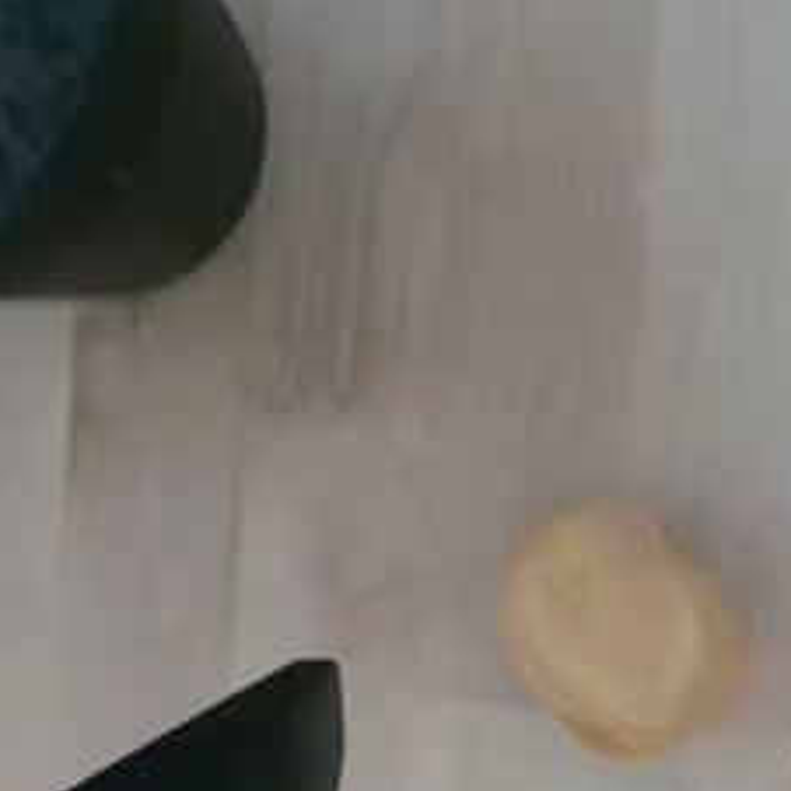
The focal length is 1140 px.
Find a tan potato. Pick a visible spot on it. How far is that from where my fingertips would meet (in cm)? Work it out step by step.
Where the fingertips would meet: at (667, 721), depth ≈ 11.0 cm
Tan potato: at (628, 645), depth ≈ 22.4 cm
Forward = object depth - fingertip depth = 22.4 - 11.0 = 11.4 cm
Right of the fingertips ≈ 0.3 cm
Down from the fingertips ≈ 0.5 cm
Total distance = √(forward² + right² + down²) = √(11.4² + 0.3² + 0.5²) = 11.4 cm
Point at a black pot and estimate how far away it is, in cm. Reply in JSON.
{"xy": [127, 201], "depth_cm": 20.5}
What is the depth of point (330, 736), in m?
0.104
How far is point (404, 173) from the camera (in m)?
0.263
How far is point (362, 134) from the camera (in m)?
0.264
